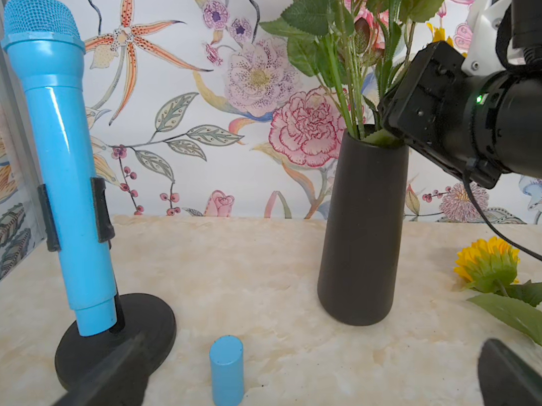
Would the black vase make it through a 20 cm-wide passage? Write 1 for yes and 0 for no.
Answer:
1
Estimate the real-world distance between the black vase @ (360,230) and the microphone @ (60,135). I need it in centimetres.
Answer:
Roughly 26.9 cm.
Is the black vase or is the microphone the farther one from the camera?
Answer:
The black vase.
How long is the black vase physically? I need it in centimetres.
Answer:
Roughly 21.6 cm.
